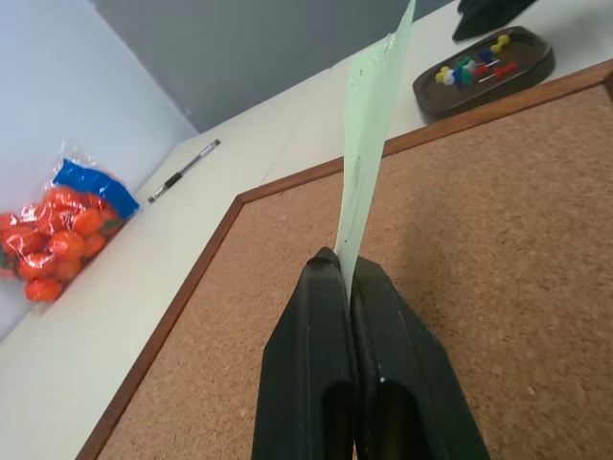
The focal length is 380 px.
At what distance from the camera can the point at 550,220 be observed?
0.150 meters

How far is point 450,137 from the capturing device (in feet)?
0.756

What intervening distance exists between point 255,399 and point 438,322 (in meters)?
0.088

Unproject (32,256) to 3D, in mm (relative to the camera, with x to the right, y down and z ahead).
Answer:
(-350, 29, 475)

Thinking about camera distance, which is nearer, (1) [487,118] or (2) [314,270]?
(2) [314,270]

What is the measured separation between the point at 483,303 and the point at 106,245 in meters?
0.540

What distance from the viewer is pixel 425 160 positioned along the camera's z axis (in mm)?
228

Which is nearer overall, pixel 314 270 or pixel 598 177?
pixel 314 270

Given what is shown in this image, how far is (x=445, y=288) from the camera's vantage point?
155 mm

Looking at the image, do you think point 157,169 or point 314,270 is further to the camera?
point 157,169

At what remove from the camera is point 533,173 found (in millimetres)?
173

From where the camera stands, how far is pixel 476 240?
0.164m

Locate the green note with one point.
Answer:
[369,163]

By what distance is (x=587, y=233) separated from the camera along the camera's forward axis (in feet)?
0.451

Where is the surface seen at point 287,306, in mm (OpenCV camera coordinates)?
(-4, 15, 76)

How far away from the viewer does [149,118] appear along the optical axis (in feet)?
2.538

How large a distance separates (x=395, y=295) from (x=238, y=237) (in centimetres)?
23.4

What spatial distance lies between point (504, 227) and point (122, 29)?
0.844 metres
